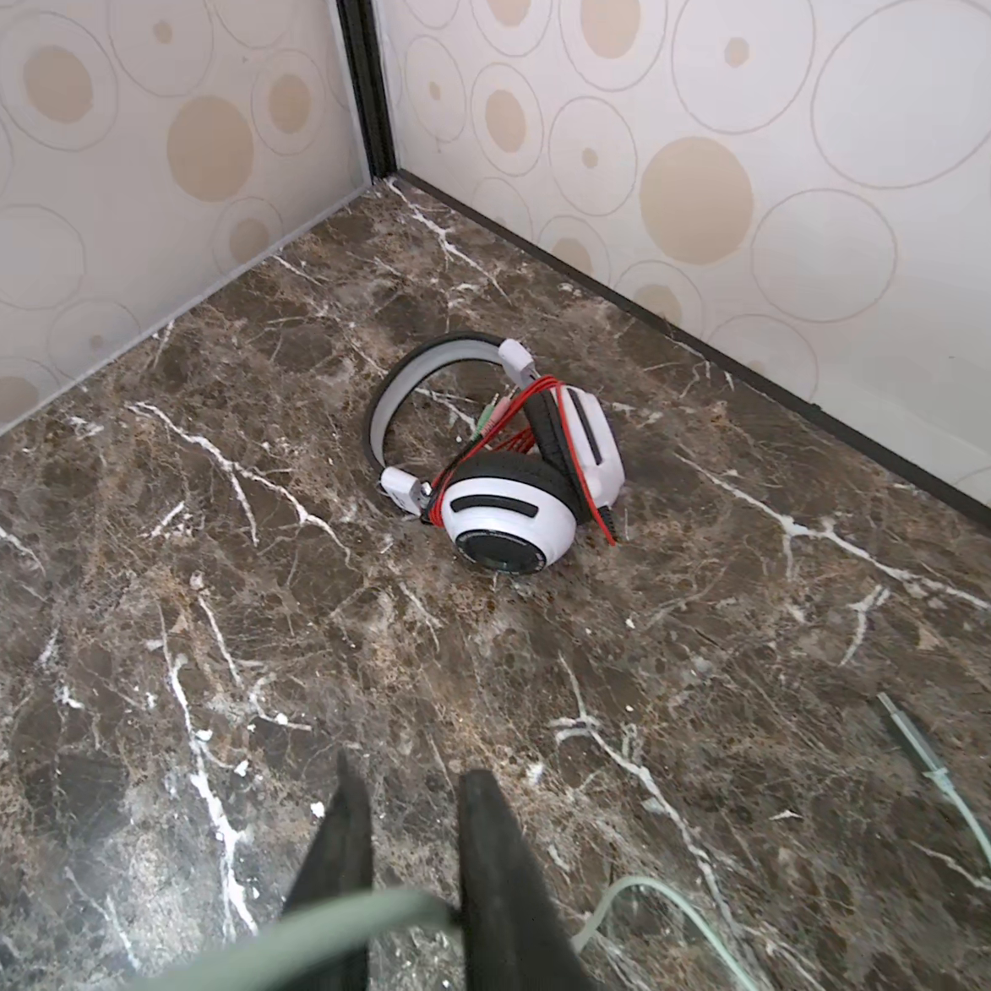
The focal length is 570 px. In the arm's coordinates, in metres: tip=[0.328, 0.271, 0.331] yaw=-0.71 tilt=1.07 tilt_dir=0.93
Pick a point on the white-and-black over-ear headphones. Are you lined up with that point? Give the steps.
White-and-black over-ear headphones: pixel (511, 503)
Spot straight below the gripper: (477, 867)
Error right in the image ≈ 0.039 m
Error up in the image ≈ 0.186 m
Image right, in the arm's axes = (cos(yaw), sin(yaw)) = (cos(-0.71), sin(-0.71)) = (0.758, -0.652)
Image up, in the arm's axes = (-sin(yaw), cos(yaw)) = (0.652, 0.758)
Move = error right × image right + error up × image up = 0.039 × (0.758, -0.652) + 0.186 × (0.652, 0.758) = (0.151, 0.116) m
New position = tip + move = (0.328, 0.271) + (0.151, 0.116) = (0.479, 0.387) m
Length of the move = √(0.151² + 0.116²) = 0.190 m
Lined up (within 0.02 m)? 0.190 ≥ 0.02, so no
